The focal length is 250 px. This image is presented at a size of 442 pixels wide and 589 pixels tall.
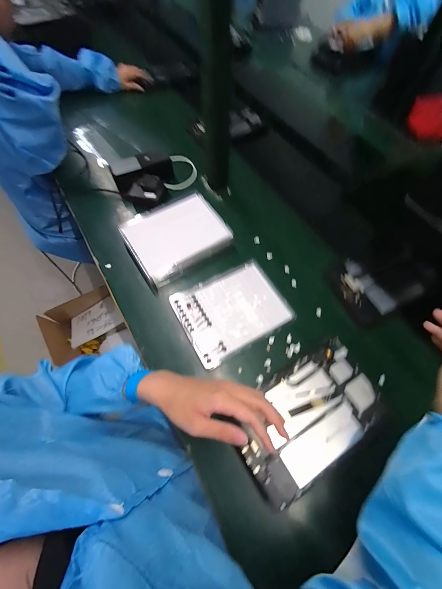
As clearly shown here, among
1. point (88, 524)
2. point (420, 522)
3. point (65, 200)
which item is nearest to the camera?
point (88, 524)

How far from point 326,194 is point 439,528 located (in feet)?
2.578

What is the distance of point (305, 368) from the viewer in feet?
1.338

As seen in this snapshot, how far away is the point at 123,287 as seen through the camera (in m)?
0.556

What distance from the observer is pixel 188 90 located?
1.067m

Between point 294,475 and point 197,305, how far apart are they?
34.2 centimetres

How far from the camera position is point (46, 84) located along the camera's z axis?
625mm

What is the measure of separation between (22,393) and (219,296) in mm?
349

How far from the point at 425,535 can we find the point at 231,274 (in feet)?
1.572

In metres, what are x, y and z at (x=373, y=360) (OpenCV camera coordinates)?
(0.360, 0.158, 0.552)

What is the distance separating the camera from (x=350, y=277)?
0.540 m

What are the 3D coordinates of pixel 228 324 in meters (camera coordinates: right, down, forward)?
(0.016, 0.065, 0.495)

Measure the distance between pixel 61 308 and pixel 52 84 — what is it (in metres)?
0.663

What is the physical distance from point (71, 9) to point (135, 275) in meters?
1.405

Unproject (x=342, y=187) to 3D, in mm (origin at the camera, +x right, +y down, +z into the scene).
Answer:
(380, -324, 776)

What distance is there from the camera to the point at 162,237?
57.1 cm

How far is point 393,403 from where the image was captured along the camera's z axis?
1.610 feet

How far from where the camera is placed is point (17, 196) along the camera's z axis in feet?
2.800

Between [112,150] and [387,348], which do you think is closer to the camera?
[387,348]

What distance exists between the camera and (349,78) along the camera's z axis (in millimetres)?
1122

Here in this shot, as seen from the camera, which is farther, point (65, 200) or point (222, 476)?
point (65, 200)

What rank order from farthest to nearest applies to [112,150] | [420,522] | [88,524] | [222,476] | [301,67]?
1. [301,67]
2. [112,150]
3. [222,476]
4. [420,522]
5. [88,524]

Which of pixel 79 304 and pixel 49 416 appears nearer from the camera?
pixel 49 416
